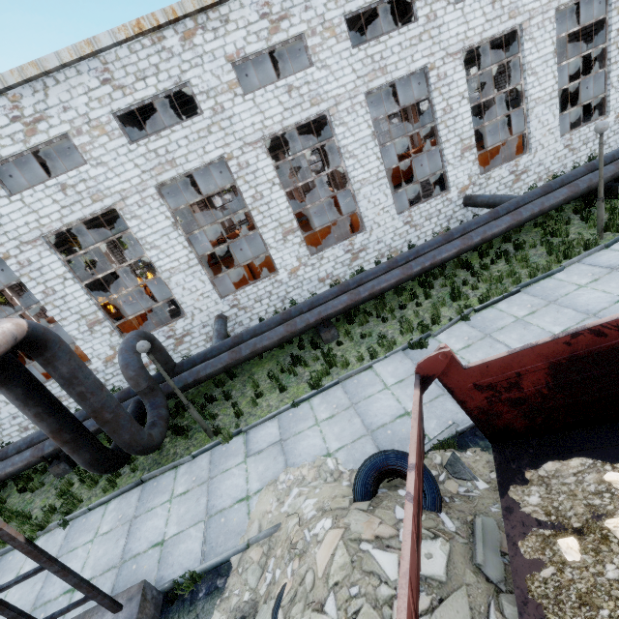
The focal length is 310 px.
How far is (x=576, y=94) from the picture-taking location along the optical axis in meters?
23.3

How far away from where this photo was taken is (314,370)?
8.98 m

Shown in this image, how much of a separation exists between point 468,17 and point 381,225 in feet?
27.9

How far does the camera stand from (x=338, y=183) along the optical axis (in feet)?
99.8

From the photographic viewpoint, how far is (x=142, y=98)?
1075 centimetres

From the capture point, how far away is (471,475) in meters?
5.35

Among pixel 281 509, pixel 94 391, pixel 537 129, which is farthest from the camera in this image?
pixel 537 129

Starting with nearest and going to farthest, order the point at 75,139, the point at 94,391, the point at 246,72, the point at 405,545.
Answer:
the point at 405,545
the point at 94,391
the point at 75,139
the point at 246,72

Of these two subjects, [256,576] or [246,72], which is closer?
[256,576]

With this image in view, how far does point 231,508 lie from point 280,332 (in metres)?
5.07

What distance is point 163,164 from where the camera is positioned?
1157cm

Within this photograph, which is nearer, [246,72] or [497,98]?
[246,72]

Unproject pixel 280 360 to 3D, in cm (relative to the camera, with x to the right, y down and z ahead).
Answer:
(-102, 182, 1108)

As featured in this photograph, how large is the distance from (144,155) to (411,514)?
1333 cm

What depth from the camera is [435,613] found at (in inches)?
143

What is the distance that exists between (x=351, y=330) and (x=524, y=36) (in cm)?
1453

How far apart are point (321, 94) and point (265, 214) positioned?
5019 mm

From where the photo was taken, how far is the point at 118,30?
32.3ft

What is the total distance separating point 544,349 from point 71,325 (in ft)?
50.9

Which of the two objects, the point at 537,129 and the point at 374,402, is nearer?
the point at 374,402

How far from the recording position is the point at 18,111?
10117 millimetres

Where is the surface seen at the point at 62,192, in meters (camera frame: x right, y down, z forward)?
(-8.90, -4.20, 11.14)

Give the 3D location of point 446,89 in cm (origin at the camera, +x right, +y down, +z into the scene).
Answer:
(576, -926, 1302)
